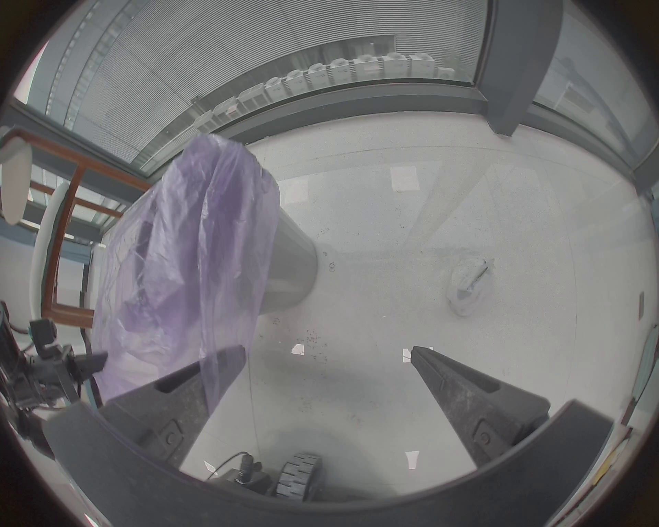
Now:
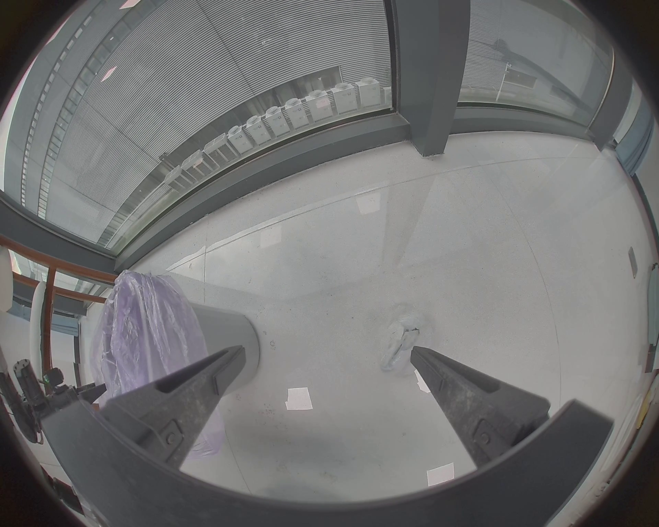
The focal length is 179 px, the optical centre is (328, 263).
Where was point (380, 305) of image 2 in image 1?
[447, 245]
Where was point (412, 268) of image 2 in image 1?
[478, 221]
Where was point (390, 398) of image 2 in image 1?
[441, 339]
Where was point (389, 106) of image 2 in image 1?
[470, 81]
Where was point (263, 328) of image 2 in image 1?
[324, 249]
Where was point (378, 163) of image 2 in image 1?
[454, 125]
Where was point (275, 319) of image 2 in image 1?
[339, 241]
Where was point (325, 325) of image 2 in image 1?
[392, 254]
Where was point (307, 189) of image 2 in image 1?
[385, 130]
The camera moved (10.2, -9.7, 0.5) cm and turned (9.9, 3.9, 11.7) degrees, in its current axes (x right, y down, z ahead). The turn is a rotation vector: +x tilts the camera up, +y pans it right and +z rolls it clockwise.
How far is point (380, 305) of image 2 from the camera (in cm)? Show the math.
In image 1: (447, 245)
Lens distortion: too large to triangulate
Depth ≈ 30.8 cm
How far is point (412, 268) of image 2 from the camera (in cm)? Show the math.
In image 1: (478, 221)
Lens distortion: too large to triangulate
Depth ≈ 31.2 cm
